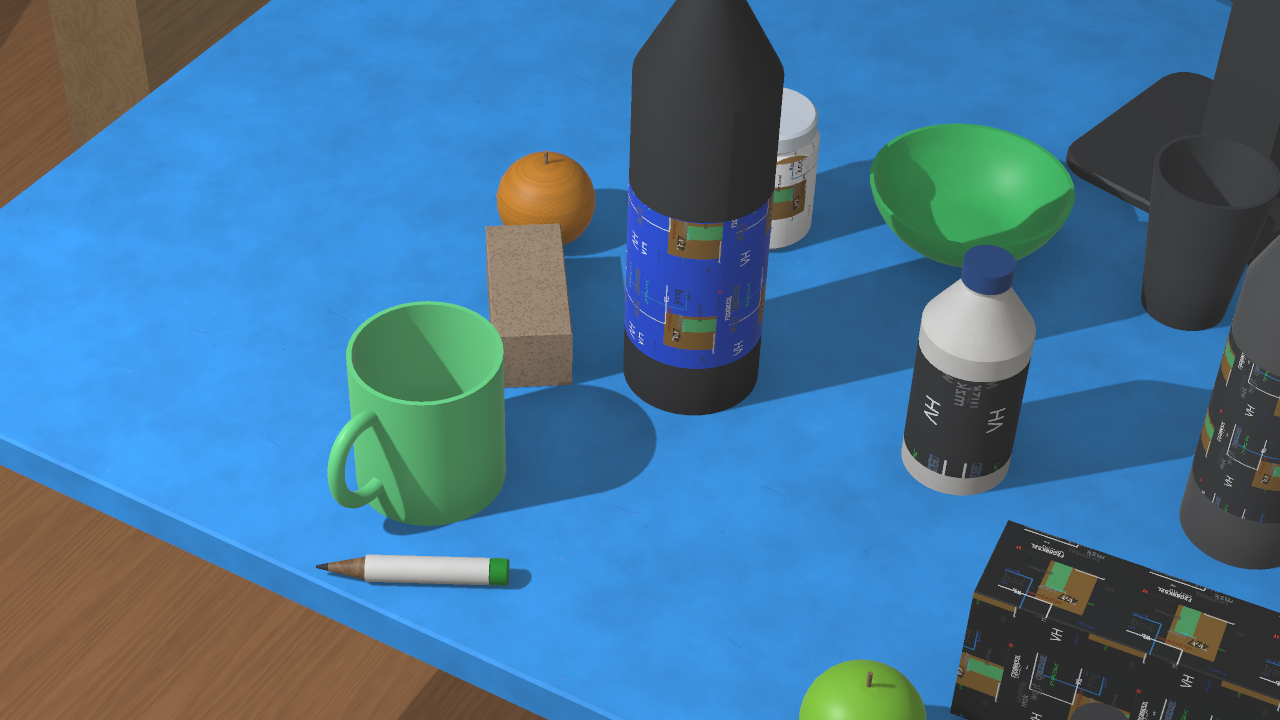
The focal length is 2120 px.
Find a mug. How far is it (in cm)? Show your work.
Pixel: (429, 439)
Endpoints: (407, 523), (443, 302)
Size in the image = sqrt((443 - 407)**2 + (523 - 302)**2) = 224 px
Real size ~ 13.4 cm
Distance from the camera = focal length * real size / size in the image = 2120 * 13.4 / 224 = 126.8 cm
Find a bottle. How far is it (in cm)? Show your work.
Pixel: (969, 378)
Endpoints: (915, 360), (1026, 378)
Size in the image = sqrt((1026 - 915)**2 + (378 - 360)**2) = 112 px
Real size ~ 6.5 cm
Distance from the camera = focal length * real size / size in the image = 2120 * 6.5 / 112 = 123.0 cm
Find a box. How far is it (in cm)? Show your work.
Pixel: (530, 303)
Endpoints: (489, 307), (568, 303)
Size in the image = sqrt((568 - 489)**2 + (307 - 303)**2) = 79 px
Real size ~ 5.0 cm
Distance from the camera = focal length * real size / size in the image = 2120 * 5.0 / 79 = 134.2 cm
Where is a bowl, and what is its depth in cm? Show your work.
Pixel: (970, 191)
Endpoints: (876, 203), (1072, 182)
Size in the image = sqrt((1072 - 876)**2 + (203 - 182)**2) = 197 px
Real size ~ 13.6 cm
Distance from the camera = focal length * real size / size in the image = 2120 * 13.6 / 197 = 146.4 cm
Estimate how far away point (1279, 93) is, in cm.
145.6
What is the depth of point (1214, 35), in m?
1.70
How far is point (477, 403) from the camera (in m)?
1.22
